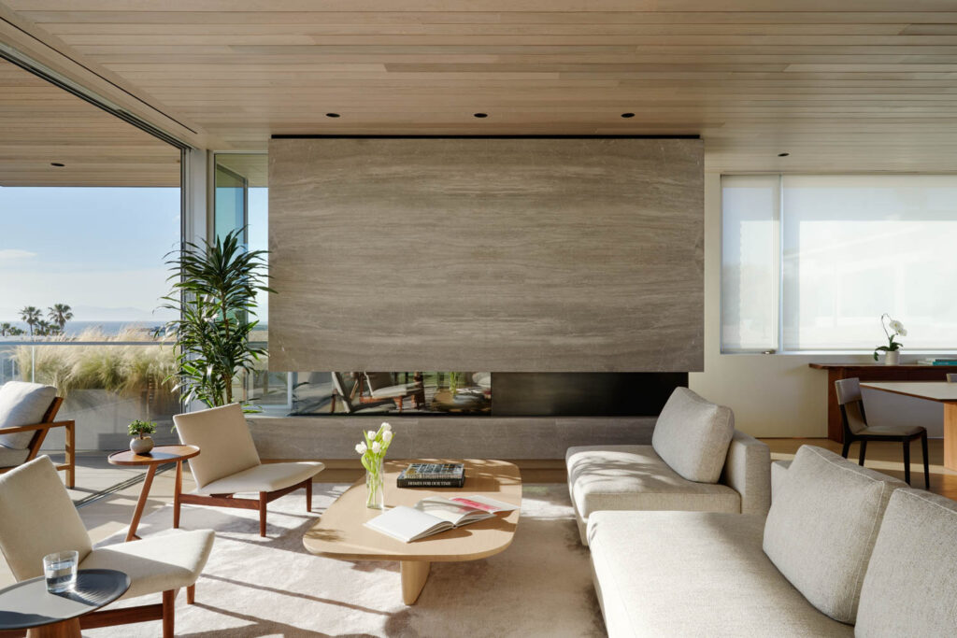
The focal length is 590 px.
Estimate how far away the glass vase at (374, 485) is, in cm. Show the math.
Endpoints: (378, 463), (379, 510)
True size ≈ 22.2 cm
Size in pixels = √((379 − 378)² + (510 − 463)²) = 47 px
Distance = focal length × true size ÷ size in pixels = 590 × 22.2 ÷ 47 = 278.7 cm
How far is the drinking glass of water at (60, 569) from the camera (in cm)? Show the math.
Endpoints: (61, 551), (61, 593)
True size ≈ 11.7 cm
Size in pixels = 593 − 551 = 42 px
Distance = focal length × true size ÷ size in pixels = 590 × 11.7 ÷ 42 = 164.4 cm
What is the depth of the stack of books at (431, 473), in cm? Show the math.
Endpoints: (397, 476), (465, 476)
True size ≈ 36.0 cm
Size in pixels = 465 − 397 = 68 px
Distance = focal length × true size ÷ size in pixels = 590 × 36.0 ÷ 68 = 312.4 cm
